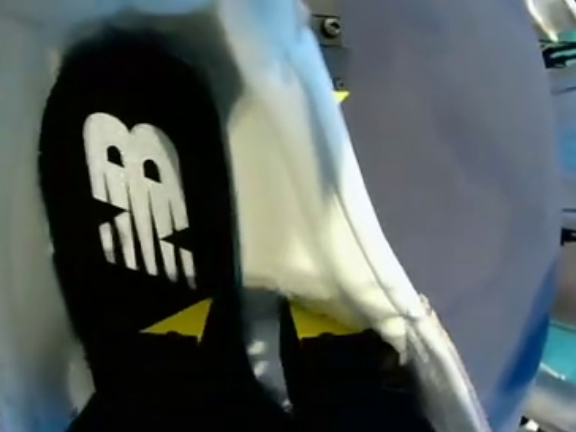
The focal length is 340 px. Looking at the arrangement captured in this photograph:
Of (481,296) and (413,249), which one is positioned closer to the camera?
(413,249)

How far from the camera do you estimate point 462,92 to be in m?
0.19

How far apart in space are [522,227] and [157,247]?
0.878ft

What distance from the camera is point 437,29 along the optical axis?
180 mm

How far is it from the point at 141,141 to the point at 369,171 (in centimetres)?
11.3

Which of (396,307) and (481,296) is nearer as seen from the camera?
(396,307)

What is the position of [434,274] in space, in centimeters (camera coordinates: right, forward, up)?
(9.0, 19.1, -3.8)

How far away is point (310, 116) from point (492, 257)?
208 mm

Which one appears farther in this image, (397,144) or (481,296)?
(481,296)

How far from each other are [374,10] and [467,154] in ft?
0.35

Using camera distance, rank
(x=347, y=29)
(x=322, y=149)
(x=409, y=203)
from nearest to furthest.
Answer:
(x=322, y=149) < (x=347, y=29) < (x=409, y=203)

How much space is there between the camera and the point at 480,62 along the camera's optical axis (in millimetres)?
197

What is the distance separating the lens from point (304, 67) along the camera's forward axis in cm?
7.3

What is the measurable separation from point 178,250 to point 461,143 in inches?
7.07

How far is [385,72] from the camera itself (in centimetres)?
16.6

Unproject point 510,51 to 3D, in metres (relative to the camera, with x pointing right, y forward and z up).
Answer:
(0.195, 0.213, 0.129)

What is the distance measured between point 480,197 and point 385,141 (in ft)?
0.30

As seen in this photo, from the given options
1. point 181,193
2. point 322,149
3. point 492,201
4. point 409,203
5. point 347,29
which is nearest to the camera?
point 322,149

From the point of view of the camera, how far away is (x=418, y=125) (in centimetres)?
17.7

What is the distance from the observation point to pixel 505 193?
0.701ft

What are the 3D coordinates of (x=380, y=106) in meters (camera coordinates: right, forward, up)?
(0.050, 0.167, 0.056)

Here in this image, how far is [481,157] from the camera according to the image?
0.656 feet

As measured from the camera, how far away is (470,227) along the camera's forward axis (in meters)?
0.20
